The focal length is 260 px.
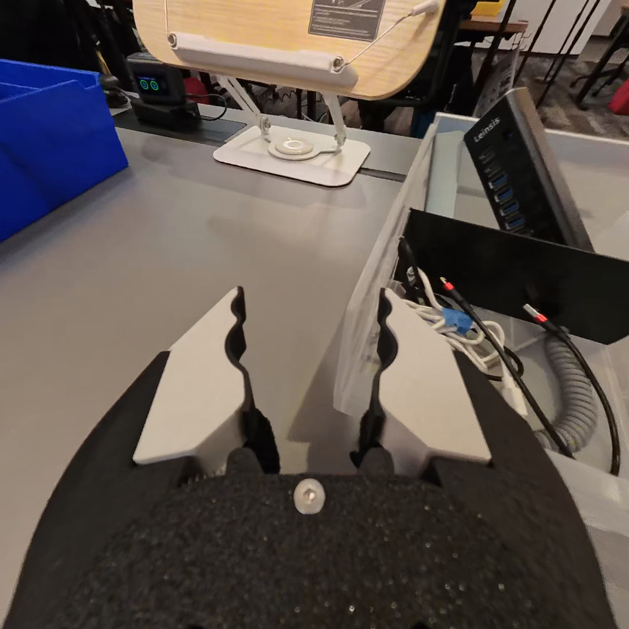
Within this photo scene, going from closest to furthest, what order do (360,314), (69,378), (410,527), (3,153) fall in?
(410,527), (360,314), (69,378), (3,153)

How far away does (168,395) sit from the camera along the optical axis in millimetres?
74

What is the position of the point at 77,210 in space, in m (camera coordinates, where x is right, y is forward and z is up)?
(-0.288, 0.321, 0.126)

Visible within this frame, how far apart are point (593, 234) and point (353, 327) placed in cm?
32.9

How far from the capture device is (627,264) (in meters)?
0.17

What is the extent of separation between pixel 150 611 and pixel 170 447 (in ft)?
0.09

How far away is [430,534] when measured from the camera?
0.04 meters

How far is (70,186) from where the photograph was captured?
0.33 m

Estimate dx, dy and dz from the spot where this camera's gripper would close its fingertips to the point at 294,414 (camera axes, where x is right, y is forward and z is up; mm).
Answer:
(-13, 31, -84)

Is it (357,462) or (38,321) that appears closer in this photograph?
(357,462)

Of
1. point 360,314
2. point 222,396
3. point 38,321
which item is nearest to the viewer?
point 222,396

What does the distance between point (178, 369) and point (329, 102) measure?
36.4 centimetres

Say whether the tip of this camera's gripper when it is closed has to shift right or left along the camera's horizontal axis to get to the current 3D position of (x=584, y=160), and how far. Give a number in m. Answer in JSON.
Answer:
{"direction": "right", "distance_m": 0.249}

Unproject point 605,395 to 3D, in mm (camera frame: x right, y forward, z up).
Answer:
(217, 196, -60)

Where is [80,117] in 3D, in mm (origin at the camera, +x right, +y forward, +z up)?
(-276, 311, 233)

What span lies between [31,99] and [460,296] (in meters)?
0.45

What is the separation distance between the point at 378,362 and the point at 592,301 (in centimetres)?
16.5

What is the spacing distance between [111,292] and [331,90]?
299 millimetres

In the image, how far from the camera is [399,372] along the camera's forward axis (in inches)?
3.20

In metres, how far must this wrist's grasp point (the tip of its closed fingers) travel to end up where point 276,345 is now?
0.08

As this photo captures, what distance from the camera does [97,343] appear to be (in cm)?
21.1

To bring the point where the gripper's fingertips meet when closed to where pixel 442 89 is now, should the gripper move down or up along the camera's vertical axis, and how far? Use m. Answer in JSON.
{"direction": "up", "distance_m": 1.368}

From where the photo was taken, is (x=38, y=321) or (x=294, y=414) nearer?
(x=294, y=414)

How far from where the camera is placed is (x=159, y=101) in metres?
0.48

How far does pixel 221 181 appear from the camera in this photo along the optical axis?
0.37 metres

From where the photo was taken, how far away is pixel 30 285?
9.68 inches
